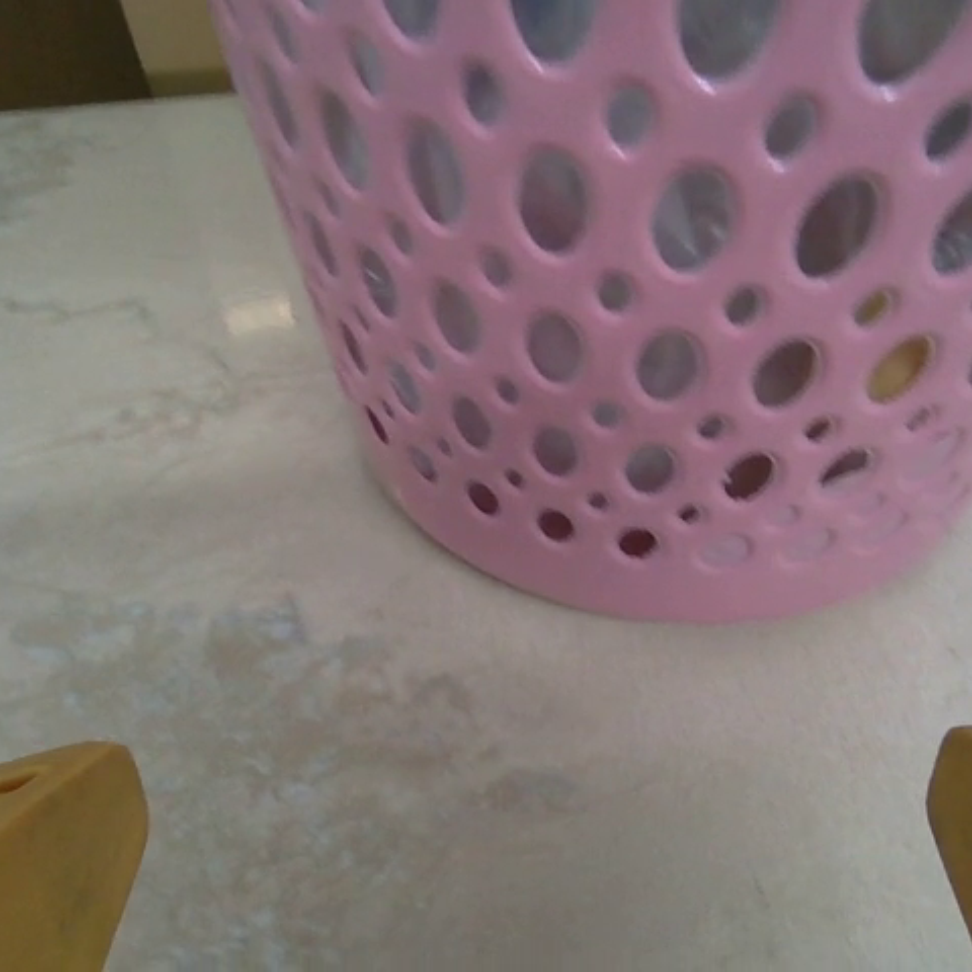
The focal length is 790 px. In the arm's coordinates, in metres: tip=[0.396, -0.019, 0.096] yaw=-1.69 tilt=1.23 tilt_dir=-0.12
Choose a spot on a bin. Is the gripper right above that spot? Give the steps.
Bin: at (732, 582)
Going straight down, the gripper lands at: (531, 950)
Offset right in the picture ≈ 0.044 m
Offset up in the picture ≈ 0.066 m
Picture right, in the arm's axes = (cos(yaw), sin(yaw)) = (cos(-1.69), sin(-1.69)) = (-0.119, -0.993)
Picture up, in the arm's axes = (-sin(yaw), cos(yaw)) = (0.993, -0.119)
Move = offset right * picture right + offset up * picture up = 0.044 * (-0.119, -0.993) + 0.066 * (0.993, -0.119) = (0.060, -0.052) m
New position = tip + move = (0.396, -0.019) + (0.060, -0.052) = (0.456, -0.071) m
Length of the move = sqrt(0.060^2 + (-0.052)^2) = 0.079 m
Lined up (within 0.02 m)? 0.079 >= 0.02, so no
